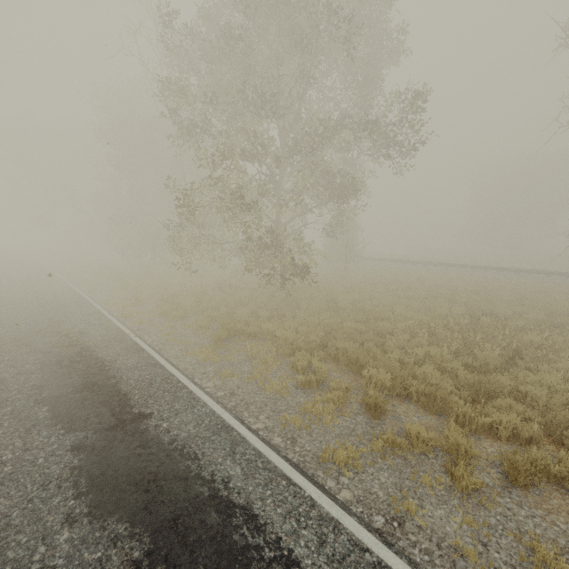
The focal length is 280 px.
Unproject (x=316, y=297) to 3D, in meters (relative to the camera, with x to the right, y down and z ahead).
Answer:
(1.79, 0.73, 16.09)

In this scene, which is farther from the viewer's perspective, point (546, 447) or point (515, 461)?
point (546, 447)

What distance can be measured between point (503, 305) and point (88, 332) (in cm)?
1752

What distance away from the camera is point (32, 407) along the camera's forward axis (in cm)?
562

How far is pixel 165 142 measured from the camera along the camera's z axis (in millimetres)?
24719

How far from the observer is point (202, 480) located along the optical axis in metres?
4.10

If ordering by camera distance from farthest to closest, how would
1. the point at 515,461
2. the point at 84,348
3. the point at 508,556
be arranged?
the point at 84,348 > the point at 515,461 > the point at 508,556

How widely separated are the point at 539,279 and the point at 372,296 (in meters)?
15.0

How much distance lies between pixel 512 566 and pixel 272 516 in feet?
9.26

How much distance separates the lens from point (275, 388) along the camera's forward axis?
6.77 m

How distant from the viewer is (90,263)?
87.8ft

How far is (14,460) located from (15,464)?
0.12 metres

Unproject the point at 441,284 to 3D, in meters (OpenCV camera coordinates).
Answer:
(10.29, 0.03, 18.66)

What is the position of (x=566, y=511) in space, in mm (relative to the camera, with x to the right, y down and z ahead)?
(3913, 3149, 3943)

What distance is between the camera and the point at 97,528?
3.38m

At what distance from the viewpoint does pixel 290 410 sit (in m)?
6.09

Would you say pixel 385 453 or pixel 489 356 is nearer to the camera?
pixel 385 453

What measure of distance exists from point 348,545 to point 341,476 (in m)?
1.14

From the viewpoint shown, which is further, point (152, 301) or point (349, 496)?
point (152, 301)

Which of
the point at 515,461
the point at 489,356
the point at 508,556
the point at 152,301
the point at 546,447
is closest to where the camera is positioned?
the point at 508,556

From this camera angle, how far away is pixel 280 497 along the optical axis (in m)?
3.90
